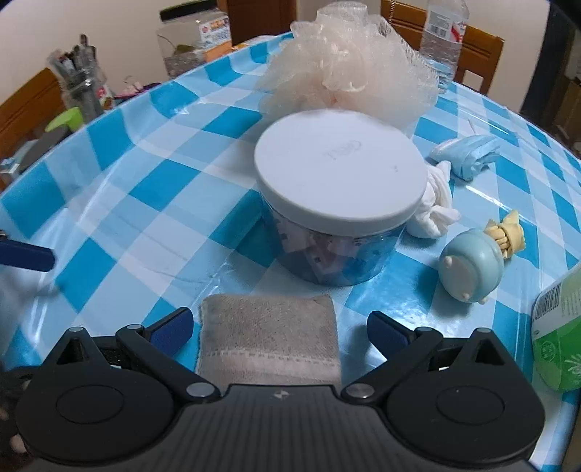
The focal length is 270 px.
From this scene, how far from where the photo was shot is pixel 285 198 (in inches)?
4.82

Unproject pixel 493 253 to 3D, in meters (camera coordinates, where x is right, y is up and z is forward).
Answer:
(0.132, -0.003, 0.130)

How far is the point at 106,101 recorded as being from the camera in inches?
10.10

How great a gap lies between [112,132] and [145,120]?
5.4cm

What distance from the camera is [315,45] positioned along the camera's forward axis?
148 mm

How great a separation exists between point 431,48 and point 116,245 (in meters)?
0.493

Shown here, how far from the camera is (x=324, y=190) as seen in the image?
0.124 meters

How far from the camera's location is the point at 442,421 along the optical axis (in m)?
0.041

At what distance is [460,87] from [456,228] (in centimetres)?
40.1

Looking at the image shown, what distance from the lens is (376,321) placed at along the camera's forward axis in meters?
0.122

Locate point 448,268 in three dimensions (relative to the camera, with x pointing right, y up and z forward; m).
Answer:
(0.106, -0.012, 0.148)

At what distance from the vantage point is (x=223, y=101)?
0.320 metres

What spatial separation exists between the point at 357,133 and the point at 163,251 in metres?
0.161

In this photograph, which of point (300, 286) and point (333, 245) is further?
point (300, 286)

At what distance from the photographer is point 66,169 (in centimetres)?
18.8

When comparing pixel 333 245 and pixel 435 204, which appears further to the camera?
pixel 435 204

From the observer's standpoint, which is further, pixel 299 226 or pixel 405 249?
pixel 405 249

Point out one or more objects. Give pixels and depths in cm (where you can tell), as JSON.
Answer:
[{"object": "folded grey cloth", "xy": [268, 333], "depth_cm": 13.9}, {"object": "white knotted cloth", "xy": [434, 210], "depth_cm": 17.4}, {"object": "blue face mask", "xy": [468, 154], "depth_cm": 20.1}, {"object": "peach mesh bath pouf", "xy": [345, 69]}, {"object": "water bottle", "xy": [441, 32]}, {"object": "small blue doll", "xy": [472, 264], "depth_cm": 13.3}]
